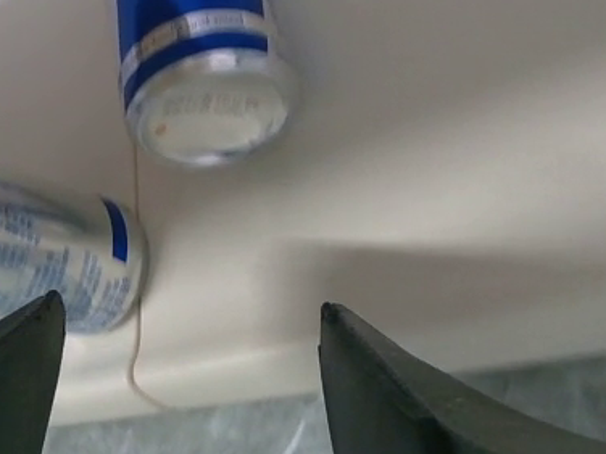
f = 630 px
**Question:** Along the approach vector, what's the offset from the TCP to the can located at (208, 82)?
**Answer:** about 6.1 centimeters

